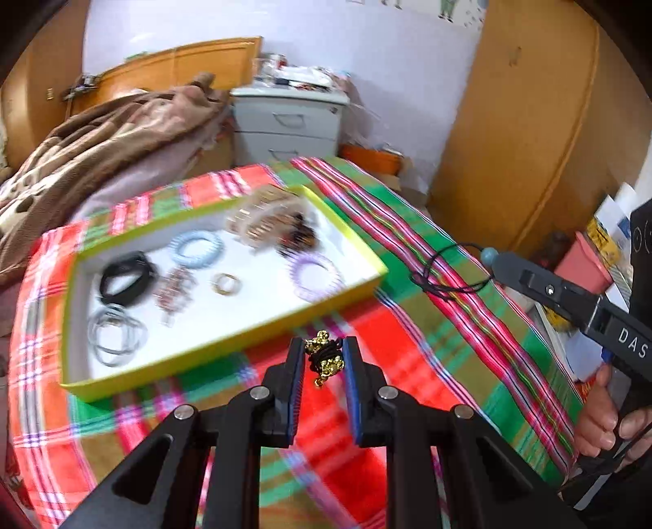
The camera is 0.170 meters above the tabletop.
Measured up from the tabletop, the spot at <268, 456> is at 0.000 meters.
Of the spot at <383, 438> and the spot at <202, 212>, the spot at <383, 438> is higher.
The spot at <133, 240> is 0.017 meters above the tabletop.
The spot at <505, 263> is 0.109 meters above the tabletop.
